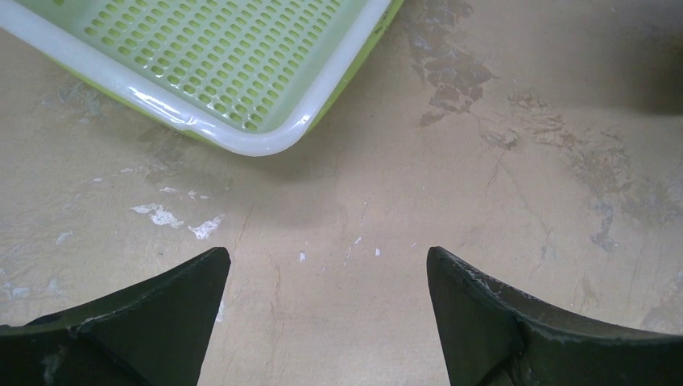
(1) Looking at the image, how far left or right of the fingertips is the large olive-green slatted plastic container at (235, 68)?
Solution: 9.6cm to the left
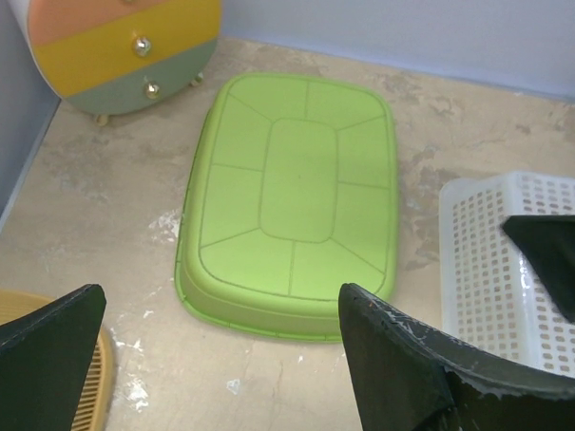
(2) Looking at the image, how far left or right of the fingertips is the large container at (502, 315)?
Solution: 29.0cm to the right
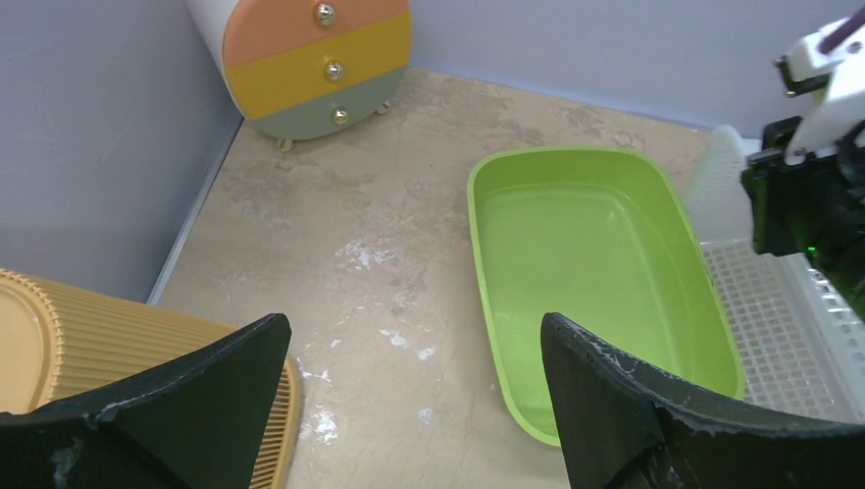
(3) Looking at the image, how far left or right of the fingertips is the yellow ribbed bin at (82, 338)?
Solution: 16.6cm to the left
